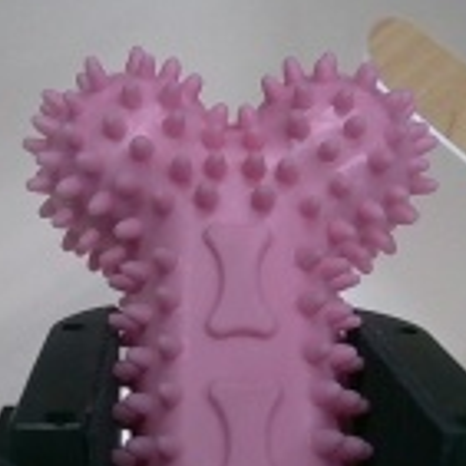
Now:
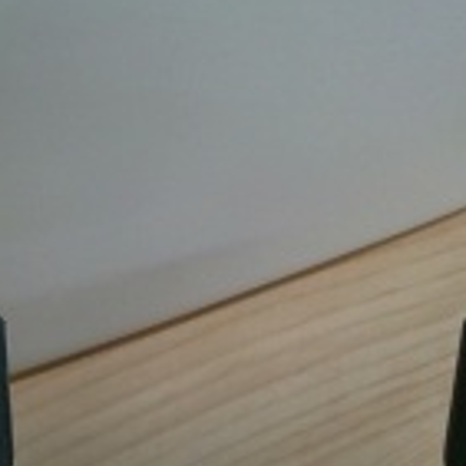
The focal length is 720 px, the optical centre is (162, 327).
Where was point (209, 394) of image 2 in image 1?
out of view
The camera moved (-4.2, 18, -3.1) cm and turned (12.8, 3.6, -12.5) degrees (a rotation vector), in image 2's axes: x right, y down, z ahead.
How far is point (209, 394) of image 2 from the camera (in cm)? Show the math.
In image 1: out of view, so can't triangulate
Depth by eye ~ 19.8 cm
